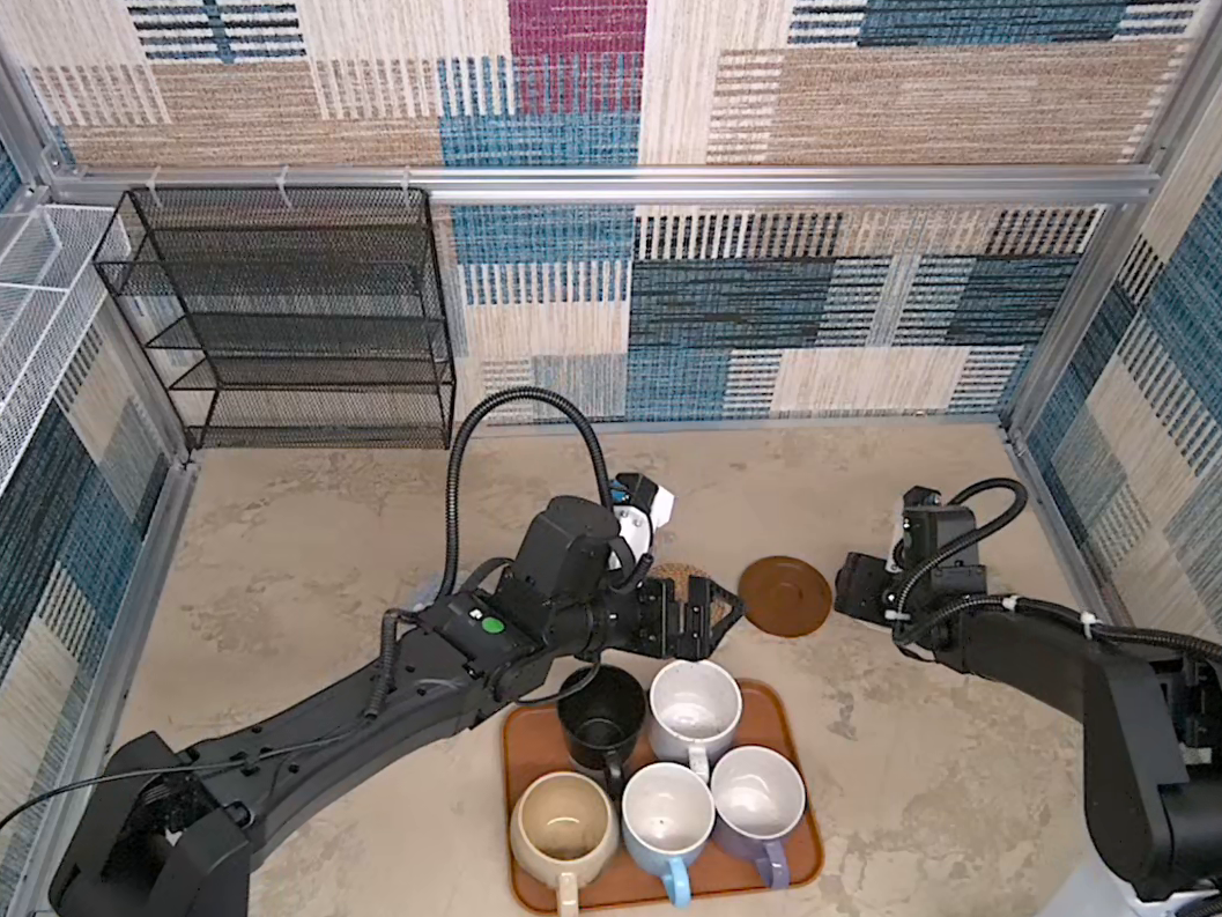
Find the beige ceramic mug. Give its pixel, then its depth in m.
(565, 825), 0.866 m
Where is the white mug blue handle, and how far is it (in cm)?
(668, 807), 83.3 cm
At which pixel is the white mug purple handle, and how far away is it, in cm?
(758, 793), 86.6 cm
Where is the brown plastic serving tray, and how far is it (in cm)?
(620, 799), 78.8 cm
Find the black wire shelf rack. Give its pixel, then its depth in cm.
(272, 318), 111.5 cm
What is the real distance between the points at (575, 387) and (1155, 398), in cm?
68.9
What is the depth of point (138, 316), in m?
1.10
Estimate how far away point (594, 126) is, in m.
0.93
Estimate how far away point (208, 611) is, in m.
1.05
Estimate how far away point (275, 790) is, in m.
0.46
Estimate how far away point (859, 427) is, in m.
1.24
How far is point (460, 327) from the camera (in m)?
1.14
